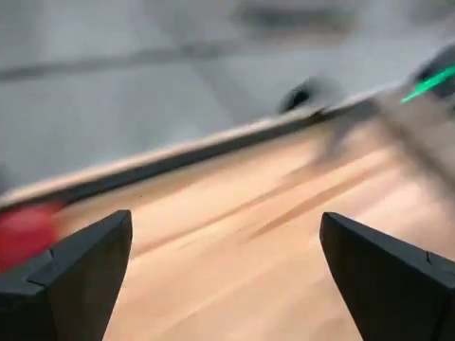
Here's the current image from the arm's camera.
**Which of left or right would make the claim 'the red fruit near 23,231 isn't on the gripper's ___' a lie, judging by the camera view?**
Left

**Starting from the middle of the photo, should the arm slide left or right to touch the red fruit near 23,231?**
Left

